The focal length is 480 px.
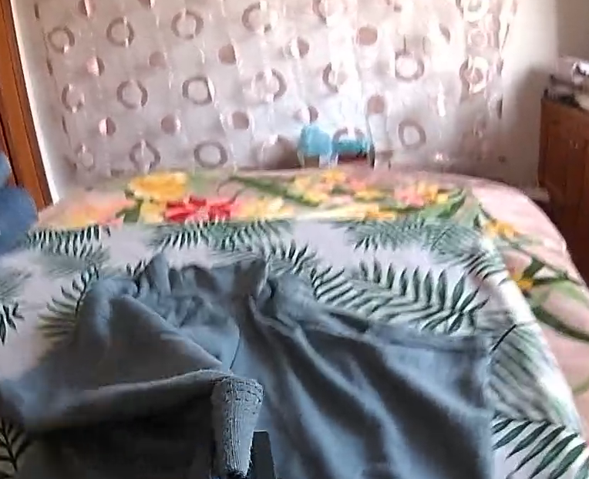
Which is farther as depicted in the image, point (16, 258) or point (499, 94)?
point (499, 94)

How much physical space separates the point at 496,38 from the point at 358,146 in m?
0.76

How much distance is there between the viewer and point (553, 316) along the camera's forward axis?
818 millimetres

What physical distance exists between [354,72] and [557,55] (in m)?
0.87

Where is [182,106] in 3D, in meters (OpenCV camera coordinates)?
(-0.448, -0.570, 2.022)

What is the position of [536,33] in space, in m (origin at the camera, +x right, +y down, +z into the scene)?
(1.000, -0.888, 1.789)

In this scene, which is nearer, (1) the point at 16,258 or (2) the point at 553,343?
(1) the point at 16,258

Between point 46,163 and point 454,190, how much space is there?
69.47 inches

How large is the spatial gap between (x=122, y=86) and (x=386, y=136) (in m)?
1.11

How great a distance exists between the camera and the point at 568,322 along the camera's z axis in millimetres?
800

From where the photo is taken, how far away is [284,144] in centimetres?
206.1

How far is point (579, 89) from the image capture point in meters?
1.64

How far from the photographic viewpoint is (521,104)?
189.7cm

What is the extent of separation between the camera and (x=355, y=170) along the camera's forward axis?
152.9 centimetres

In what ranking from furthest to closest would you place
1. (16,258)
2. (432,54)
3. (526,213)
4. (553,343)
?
(432,54) > (526,213) > (553,343) > (16,258)

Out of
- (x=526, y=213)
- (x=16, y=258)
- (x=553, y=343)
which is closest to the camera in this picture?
(x=16, y=258)

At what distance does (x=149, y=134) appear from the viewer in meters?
2.07

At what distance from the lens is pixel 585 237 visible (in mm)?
1588

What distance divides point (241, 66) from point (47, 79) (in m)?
0.87

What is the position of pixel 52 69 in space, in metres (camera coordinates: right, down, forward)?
(-1.029, -0.809, 1.971)

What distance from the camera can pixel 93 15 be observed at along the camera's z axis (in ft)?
6.19

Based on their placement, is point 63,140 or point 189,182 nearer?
point 189,182

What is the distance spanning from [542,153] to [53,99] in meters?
2.09
